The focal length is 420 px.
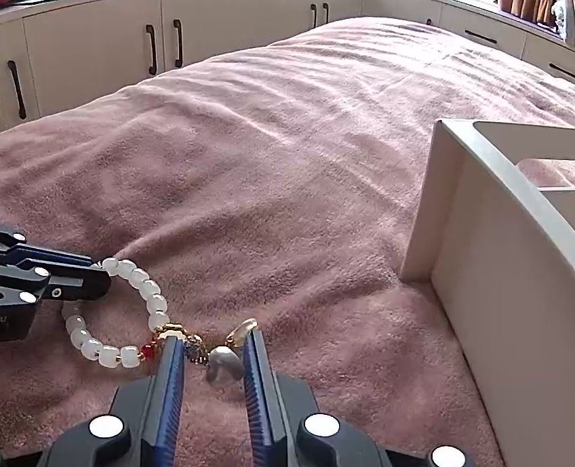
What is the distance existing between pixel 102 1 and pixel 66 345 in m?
0.841

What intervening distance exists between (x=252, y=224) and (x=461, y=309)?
0.128 metres

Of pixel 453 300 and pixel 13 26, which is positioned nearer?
pixel 453 300

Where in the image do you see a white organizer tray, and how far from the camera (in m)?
(555,305), 0.120 m

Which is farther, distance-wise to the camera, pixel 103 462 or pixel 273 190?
pixel 273 190

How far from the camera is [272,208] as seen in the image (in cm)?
25.7

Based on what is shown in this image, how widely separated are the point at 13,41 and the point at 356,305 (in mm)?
802

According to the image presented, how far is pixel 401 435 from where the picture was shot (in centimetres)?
15.6

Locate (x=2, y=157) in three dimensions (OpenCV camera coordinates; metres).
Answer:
(-0.231, -0.065, 0.281)

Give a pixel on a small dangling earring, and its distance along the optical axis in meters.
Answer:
[224, 366], 0.112 meters

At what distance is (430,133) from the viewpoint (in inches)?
14.36

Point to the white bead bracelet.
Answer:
(121,318)

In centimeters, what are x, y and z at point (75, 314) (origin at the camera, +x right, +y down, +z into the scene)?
(-10.5, 4.1, 18.7)

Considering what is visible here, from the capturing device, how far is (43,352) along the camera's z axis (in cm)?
16.9

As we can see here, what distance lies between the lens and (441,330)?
0.204 m

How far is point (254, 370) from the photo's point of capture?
0.099 meters

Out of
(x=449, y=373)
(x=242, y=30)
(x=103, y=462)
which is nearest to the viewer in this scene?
(x=103, y=462)

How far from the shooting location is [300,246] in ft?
0.777

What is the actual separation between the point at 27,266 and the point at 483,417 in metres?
0.225

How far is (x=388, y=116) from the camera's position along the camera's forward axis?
1.256 ft

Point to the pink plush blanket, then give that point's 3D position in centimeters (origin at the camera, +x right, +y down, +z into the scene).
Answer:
(284, 169), at (-0.2, -4.4, 29.0)
